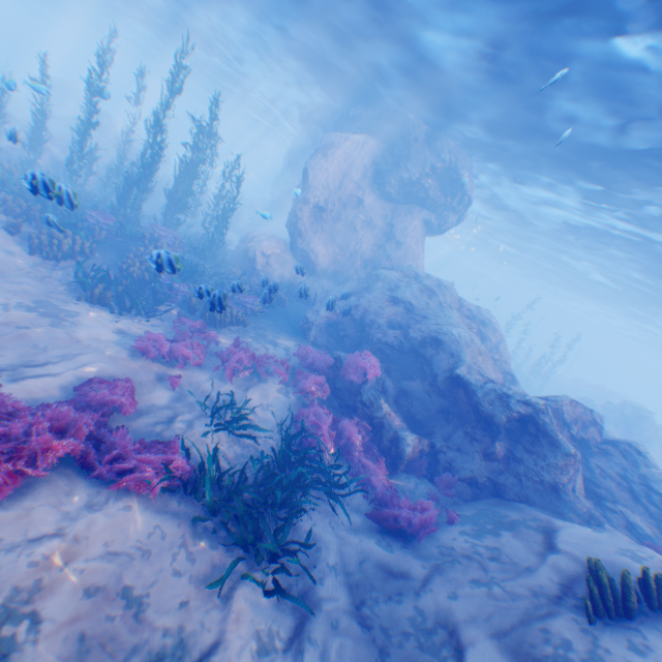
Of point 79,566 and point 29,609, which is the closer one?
point 29,609

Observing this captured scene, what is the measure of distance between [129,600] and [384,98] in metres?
22.5

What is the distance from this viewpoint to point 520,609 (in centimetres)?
506

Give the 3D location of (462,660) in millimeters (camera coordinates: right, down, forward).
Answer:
(1835, 4584, 4605)

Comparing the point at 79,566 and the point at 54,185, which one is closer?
the point at 79,566

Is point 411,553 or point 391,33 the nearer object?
point 411,553

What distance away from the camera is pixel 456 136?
18.3 meters

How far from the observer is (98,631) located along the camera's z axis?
367 centimetres

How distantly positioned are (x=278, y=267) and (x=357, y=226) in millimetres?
5336

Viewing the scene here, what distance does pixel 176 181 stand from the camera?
15195mm

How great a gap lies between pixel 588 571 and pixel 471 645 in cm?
206

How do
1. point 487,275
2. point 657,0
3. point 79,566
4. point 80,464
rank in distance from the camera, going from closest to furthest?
point 79,566, point 80,464, point 657,0, point 487,275

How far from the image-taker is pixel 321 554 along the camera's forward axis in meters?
6.29

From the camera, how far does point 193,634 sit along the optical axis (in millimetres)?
4121

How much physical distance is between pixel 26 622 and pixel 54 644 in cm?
37

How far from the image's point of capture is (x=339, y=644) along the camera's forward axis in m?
4.94

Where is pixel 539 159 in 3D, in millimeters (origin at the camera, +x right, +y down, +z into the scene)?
(10154, -8340, 16125)

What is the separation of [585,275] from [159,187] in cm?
3936

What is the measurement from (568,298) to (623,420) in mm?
33987

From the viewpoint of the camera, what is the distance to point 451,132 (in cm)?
1825

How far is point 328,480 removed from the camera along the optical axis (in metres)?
7.72

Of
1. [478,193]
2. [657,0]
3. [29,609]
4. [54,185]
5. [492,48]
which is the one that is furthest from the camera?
[478,193]

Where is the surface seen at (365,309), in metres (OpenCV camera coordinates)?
(1.52, -0.93, 14.50)
